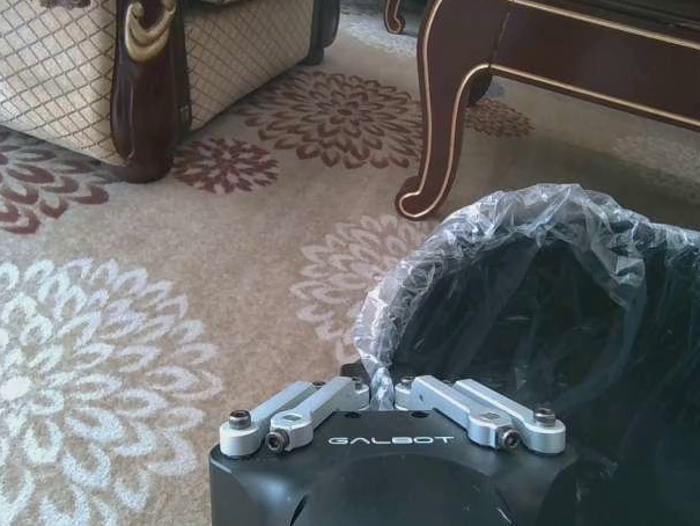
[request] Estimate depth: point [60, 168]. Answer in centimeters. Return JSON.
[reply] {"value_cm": 85}
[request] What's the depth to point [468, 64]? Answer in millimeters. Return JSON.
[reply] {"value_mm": 711}
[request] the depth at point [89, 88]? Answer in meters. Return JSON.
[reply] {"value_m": 0.70}
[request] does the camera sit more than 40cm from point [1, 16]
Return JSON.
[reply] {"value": true}
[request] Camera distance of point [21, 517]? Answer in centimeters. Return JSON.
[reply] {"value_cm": 43}
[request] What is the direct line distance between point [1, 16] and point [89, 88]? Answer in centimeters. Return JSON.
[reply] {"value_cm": 16}
